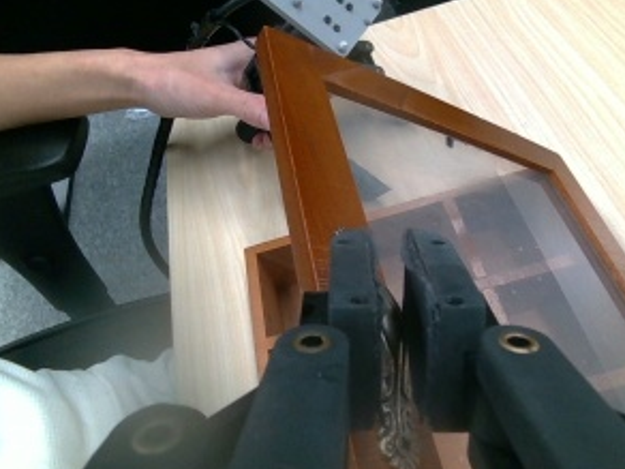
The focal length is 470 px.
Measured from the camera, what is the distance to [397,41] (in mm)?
458

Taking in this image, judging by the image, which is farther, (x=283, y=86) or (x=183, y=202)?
(x=183, y=202)

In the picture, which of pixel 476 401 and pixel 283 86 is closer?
pixel 476 401

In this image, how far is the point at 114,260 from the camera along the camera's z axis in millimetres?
1252

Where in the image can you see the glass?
(491, 249)

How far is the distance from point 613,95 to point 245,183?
31.1 centimetres

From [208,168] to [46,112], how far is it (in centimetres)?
12.7

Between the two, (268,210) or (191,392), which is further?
(268,210)

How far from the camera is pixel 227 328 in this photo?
12.82 inches

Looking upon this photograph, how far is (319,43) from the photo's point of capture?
27.5cm

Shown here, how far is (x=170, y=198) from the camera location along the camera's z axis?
15.98 inches

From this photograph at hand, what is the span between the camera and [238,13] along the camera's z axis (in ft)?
1.139

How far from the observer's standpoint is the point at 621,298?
0.766ft

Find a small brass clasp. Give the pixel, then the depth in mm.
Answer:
(392, 433), 91 mm

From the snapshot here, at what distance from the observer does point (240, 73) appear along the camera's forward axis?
0.341 metres

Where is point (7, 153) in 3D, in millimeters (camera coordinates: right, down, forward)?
(-231, -62, 370)

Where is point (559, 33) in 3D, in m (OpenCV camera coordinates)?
(0.229, -0.186, 0.414)

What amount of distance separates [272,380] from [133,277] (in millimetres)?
1227

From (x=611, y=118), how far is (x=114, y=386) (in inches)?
18.20
